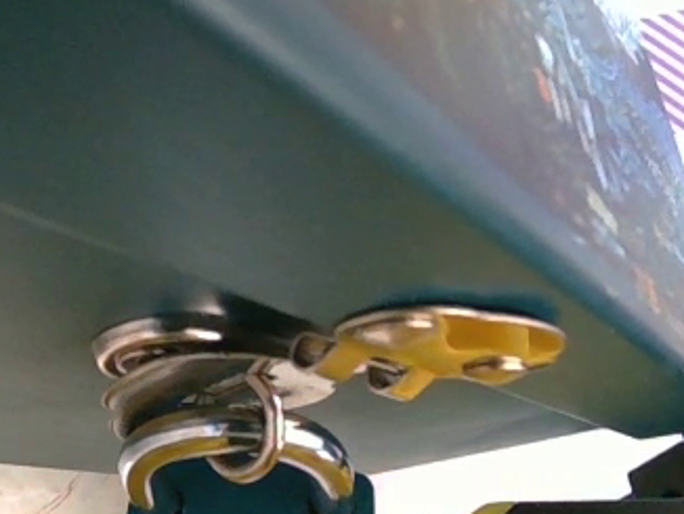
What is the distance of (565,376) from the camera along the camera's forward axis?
0.09 meters

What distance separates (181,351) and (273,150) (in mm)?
30

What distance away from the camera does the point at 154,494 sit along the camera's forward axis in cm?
8.3

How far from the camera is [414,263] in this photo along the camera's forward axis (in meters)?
0.06

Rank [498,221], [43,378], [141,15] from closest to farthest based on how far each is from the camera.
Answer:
[141,15], [498,221], [43,378]

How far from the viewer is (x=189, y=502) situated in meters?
0.09

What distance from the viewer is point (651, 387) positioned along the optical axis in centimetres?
9.8

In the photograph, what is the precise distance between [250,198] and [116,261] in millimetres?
16

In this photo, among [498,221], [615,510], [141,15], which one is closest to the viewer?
[141,15]

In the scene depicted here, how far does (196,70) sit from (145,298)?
1.26 inches

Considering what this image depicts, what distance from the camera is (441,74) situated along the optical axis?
0.186ft

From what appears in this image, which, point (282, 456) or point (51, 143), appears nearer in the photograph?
point (51, 143)

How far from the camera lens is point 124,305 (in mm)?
70

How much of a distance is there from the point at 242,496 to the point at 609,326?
4.0 cm

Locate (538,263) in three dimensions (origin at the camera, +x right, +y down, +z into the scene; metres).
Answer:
(0.015, 0.001, 0.065)

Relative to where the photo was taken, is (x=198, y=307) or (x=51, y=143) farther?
(x=198, y=307)

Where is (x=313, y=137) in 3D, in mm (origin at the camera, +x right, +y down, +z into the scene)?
(-2, -7, 47)

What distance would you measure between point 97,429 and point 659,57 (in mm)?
617

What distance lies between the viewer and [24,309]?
6.8cm

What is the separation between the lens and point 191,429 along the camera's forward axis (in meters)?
0.08

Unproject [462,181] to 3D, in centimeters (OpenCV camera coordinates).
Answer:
(0.8, -0.5, 5.5)

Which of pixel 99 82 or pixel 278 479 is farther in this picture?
pixel 278 479
